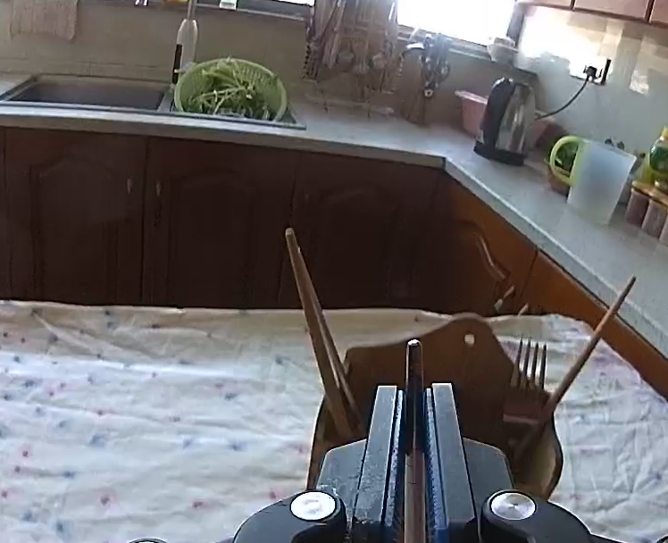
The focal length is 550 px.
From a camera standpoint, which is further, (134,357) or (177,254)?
(177,254)

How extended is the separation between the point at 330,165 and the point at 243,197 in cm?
22.0

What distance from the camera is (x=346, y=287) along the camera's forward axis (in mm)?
1455

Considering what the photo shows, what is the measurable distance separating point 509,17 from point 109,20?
4.795 ft

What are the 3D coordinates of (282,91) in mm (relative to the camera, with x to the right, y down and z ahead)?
(-147, -484, 1439)

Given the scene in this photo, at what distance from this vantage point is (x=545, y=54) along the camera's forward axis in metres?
1.803

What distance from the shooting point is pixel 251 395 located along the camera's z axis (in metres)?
0.504

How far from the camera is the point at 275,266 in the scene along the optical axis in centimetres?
138.7

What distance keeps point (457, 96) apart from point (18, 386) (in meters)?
1.596

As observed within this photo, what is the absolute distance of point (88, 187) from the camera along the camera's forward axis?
1.179 metres

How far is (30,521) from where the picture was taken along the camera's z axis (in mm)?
326

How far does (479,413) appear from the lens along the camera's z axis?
13.39 inches

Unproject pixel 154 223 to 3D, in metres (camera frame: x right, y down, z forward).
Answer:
(-0.428, -0.111, 1.263)

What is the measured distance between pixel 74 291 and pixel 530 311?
1.075 metres

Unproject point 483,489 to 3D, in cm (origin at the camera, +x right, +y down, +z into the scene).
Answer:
(2.4, 3.7, 8.6)

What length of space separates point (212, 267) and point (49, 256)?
0.419 meters

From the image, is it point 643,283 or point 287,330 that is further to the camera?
point 643,283

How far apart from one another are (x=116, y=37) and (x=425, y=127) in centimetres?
100.6

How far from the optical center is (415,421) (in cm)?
11.8

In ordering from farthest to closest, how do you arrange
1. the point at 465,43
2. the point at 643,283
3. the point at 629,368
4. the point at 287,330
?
the point at 465,43, the point at 643,283, the point at 629,368, the point at 287,330

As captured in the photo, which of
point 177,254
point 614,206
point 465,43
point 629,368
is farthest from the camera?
point 465,43

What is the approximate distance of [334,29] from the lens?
1.487 metres

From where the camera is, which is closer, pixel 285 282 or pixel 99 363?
pixel 99 363
